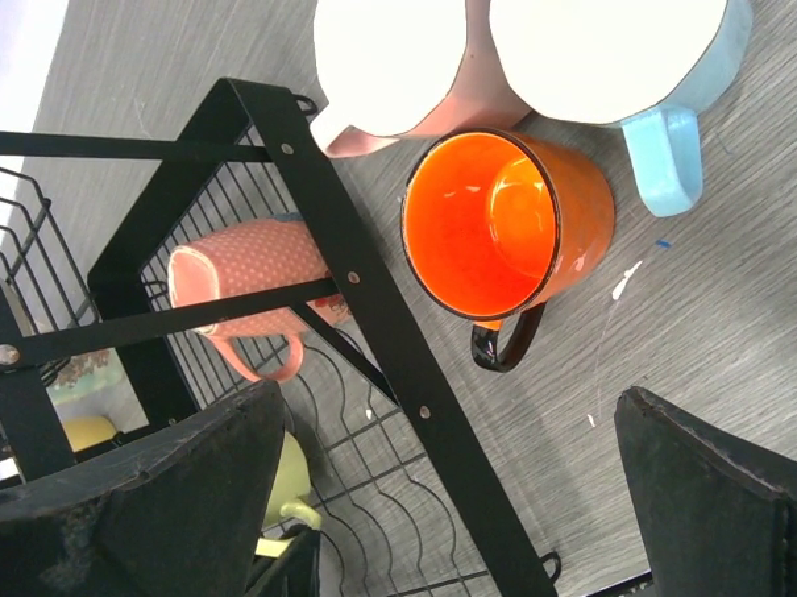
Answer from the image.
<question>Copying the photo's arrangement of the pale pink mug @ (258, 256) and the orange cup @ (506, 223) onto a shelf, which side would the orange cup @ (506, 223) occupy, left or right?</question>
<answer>Right</answer>
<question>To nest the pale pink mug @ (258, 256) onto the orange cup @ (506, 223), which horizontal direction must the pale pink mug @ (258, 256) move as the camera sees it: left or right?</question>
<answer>Right</answer>
